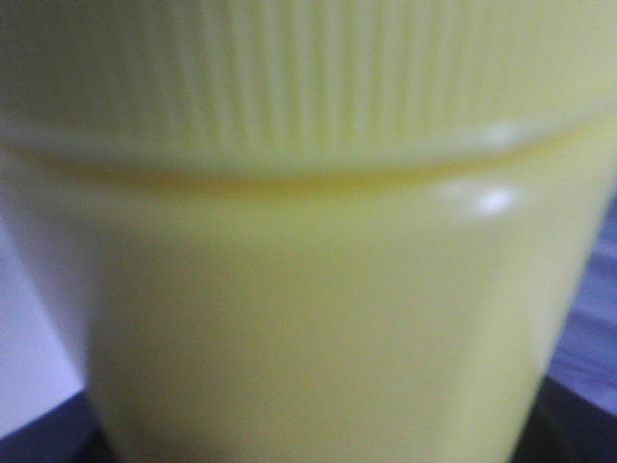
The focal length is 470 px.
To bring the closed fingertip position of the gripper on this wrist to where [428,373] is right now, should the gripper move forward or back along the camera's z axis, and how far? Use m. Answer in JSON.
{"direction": "back", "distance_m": 0.039}

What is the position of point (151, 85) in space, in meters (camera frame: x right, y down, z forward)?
(-0.021, -0.019, 0.066)

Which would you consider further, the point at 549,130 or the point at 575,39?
the point at 549,130

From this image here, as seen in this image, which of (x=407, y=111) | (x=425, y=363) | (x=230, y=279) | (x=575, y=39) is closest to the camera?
(x=230, y=279)

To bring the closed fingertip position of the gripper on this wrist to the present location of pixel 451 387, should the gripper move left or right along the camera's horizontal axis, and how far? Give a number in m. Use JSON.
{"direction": "right", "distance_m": 0.022}

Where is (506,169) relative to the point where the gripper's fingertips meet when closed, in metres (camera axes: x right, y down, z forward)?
(0.077, -0.052, 0.074)

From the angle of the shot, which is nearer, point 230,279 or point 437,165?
point 230,279

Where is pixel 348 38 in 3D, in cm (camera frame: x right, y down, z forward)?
(0.7, -3.0, 8.0)

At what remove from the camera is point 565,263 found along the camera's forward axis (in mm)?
213

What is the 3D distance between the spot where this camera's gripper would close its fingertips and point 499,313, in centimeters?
4.6

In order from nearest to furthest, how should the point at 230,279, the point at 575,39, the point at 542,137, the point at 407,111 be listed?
the point at 230,279 < the point at 575,39 < the point at 407,111 < the point at 542,137

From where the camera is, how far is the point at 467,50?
9.0 centimetres

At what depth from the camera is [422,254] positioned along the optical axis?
6.8 centimetres

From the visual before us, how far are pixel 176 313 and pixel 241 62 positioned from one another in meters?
0.034

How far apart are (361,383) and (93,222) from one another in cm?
6.1

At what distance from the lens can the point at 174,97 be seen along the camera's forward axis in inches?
2.66

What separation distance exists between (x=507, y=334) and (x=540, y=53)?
0.377 feet

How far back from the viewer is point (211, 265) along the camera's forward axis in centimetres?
5.3

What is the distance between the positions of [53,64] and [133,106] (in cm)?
1.2

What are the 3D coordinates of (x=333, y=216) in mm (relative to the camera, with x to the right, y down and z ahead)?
(4, -1, 70)

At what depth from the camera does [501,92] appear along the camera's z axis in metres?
0.179

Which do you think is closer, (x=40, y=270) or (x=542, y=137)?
(x=40, y=270)

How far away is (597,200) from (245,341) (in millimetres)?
261

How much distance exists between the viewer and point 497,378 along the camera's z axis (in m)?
0.077

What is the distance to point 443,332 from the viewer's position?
10.4 centimetres

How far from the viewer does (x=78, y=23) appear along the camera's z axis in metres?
0.065

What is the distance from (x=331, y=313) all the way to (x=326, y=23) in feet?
0.140
